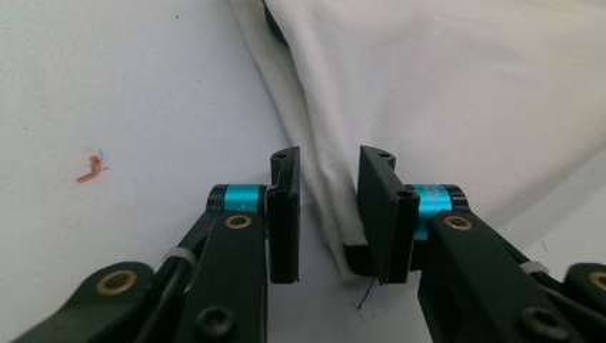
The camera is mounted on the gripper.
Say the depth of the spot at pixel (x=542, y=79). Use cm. Somewhere near 16.7 centimetres.
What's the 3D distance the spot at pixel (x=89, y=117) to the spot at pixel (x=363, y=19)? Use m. It's about 0.138 metres.
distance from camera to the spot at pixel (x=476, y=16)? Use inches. The spot at pixel (x=476, y=16) sits about 7.3 inches away.
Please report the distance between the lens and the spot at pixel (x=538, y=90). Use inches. 6.4 inches from the camera.
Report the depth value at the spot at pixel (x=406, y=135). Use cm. I'd say 13.1 centimetres.
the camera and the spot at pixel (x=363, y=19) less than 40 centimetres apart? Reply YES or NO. YES.
